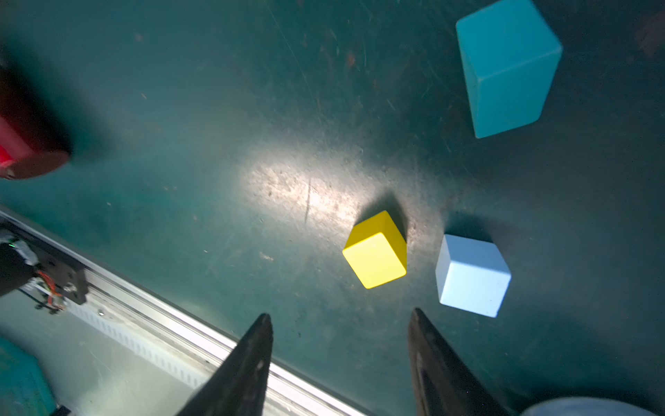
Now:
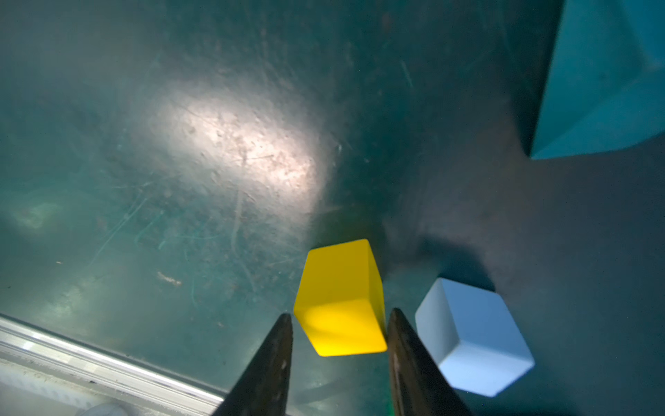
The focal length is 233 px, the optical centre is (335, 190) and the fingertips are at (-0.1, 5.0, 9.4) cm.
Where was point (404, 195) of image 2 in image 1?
[406, 175]
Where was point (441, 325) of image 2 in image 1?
[445, 260]
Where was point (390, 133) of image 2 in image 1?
[388, 137]
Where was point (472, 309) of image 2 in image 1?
[468, 248]
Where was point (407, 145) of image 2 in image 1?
[400, 143]
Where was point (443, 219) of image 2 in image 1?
[436, 190]
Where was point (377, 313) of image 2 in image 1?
[394, 246]
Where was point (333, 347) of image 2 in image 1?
[373, 279]
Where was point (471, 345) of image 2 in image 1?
[461, 263]
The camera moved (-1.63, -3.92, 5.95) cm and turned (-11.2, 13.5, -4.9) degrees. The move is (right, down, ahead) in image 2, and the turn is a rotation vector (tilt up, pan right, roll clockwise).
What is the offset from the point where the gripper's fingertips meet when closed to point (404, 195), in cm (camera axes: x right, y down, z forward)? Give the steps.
Match in image 1: (406, 175)
Lens distortion: small
With the camera's turn undone = (406, 175) rotated by (11.2, -13.5, 4.9) degrees = (353, 133)
Shift in y = 133 - 195 = -62 px
Pixels from centre = 133 - 190 = -57 px
Depth = (focal length * move down - pixels from centre * move ahead) / shift = (233 * (-3.92) - (-57) * 5.95) / (-62) = (-913.36 - (-339.15)) / (-62) = -574.21 / (-62) = 9.3 cm
Right of the camera = (x - centre x) * depth / focal length = (404 - 335) * 9.3 / 233 = 2.8 cm
Down from the camera = (y - centre y) * depth / focal length = (195 - 190) * 9.3 / 233 = 0.2 cm
Offset = (right, down, depth) - fingertips = (2.8, 0.2, 9.3) - (-0.1, 5.0, 9.4) = (2.9, -4.8, -0.1) cm
Between the fingers? no
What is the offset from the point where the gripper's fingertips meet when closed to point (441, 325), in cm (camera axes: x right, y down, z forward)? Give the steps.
Match in image 1: (445, 260)
Lens distortion: small
With the camera's turn undone = (445, 260) rotated by (11.2, -13.5, 4.9) degrees = (377, 215)
Shift in y = 215 - 325 = -110 px
Pixels from centre = 215 - 190 = 25 px
Depth = (focal length * move down - pixels from centre * move ahead) / shift = (233 * (-3.92) - 25 * 5.95) / (-110) = (-913.36 - 148.75) / (-110) = -1062.11 / (-110) = 9.7 cm
Right of the camera ~ 4.4 cm
Down from the camera ~ 5.2 cm
Offset = (right, down, depth) - fingertips = (4.4, 5.2, 9.7) - (-0.1, 5.0, 9.4) = (4.5, 0.2, 0.3) cm
Between the fingers? maybe
